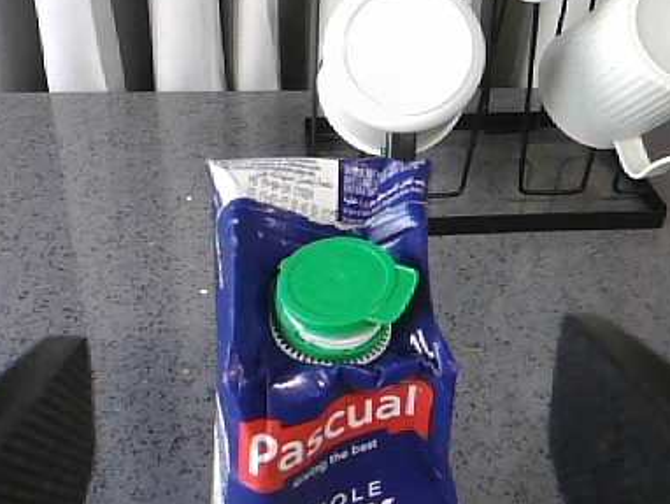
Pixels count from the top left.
The surface at (579, 64) — depth? 0.491 metres
depth from camera for the surface at (334, 385) 0.213 metres
Need depth of the surface at (172, 74) from the camera. 0.666 metres
Is the gap between the camera and the surface at (309, 359) smaller than 0.1 metres? Answer yes or no. no
From this vantage point, how far off is the surface at (390, 18)? 0.439 metres
What distance is the surface at (130, 246) from the camera at? 0.524 metres
dist the surface at (248, 162) to the surface at (334, 385)? 0.070 metres
